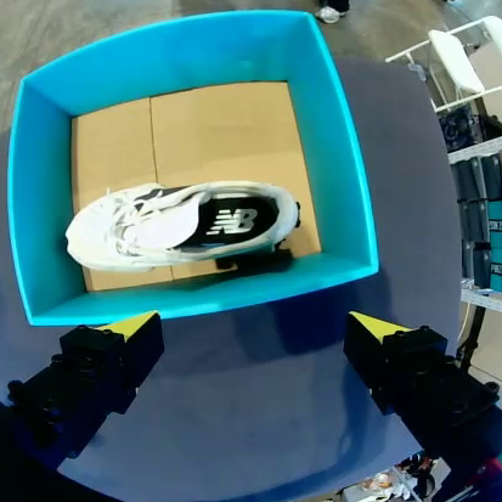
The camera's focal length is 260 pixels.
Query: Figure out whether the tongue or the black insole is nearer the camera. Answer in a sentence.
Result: The tongue is closest.
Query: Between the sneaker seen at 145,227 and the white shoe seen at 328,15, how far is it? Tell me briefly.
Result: Approximately 167.8 centimeters.
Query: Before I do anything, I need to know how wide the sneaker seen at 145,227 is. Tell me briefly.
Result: Maybe 7.2 centimeters.
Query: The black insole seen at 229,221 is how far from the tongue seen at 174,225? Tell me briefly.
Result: 8.3 centimeters
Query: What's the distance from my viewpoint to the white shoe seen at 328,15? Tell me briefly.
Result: 114.5 centimeters or so.
